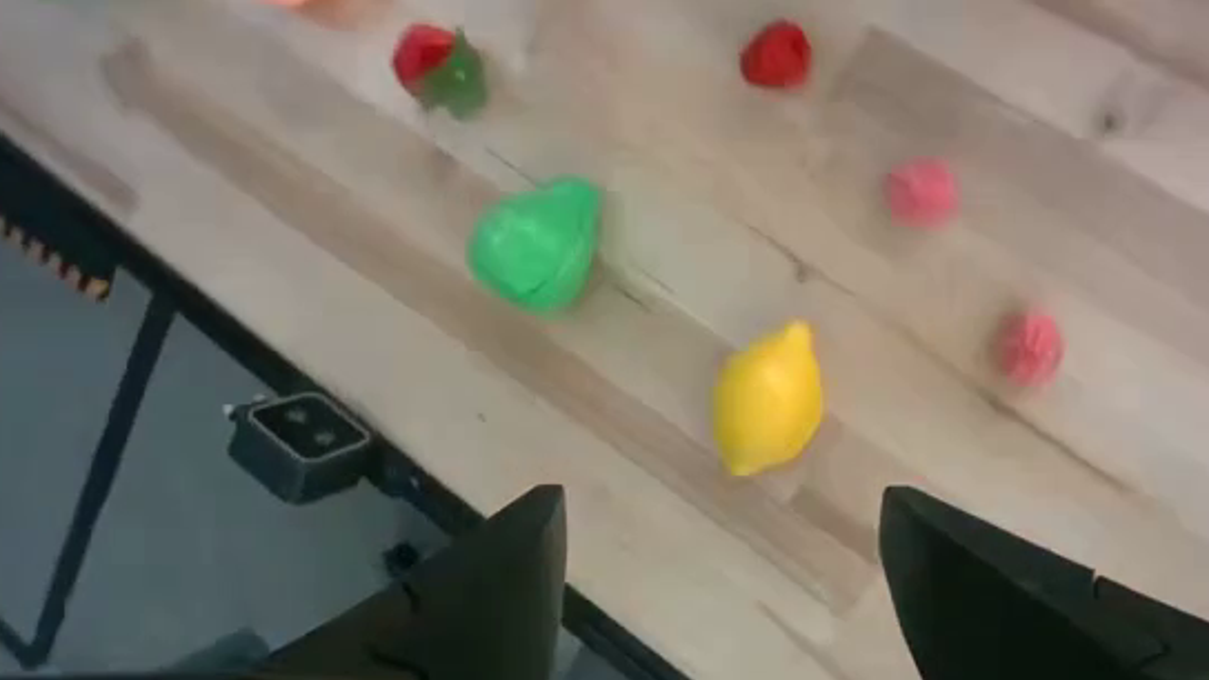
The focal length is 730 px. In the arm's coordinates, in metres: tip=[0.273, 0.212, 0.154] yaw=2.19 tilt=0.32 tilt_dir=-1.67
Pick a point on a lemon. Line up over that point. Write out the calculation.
Lemon: at (770, 396)
Going straight down, the gripper lands at: (818, 375)
Offset right in the picture ~ -0.017 m
Offset up in the picture ~ -0.006 m
Picture right, in the arm's axes = (cos(yaw), sin(yaw)) = (cos(2.19), sin(2.19)) = (-0.580, 0.814)
Picture up, in the arm's axes = (-sin(yaw), cos(yaw)) = (-0.814, -0.580)
Move = offset right * picture right + offset up * picture up = -0.017 * (-0.580, 0.814) + (-0.006) * (-0.814, -0.580) = (0.015, -0.010) m
New position = tip + move = (0.273, 0.212) + (0.015, -0.010) = (0.288, 0.202) m
Distance to move = sqrt(0.015**2 + (-0.010)**2) = 0.018 m
Lined up before moving (within 0.02 m)? 0.018 < 0.02, so yes
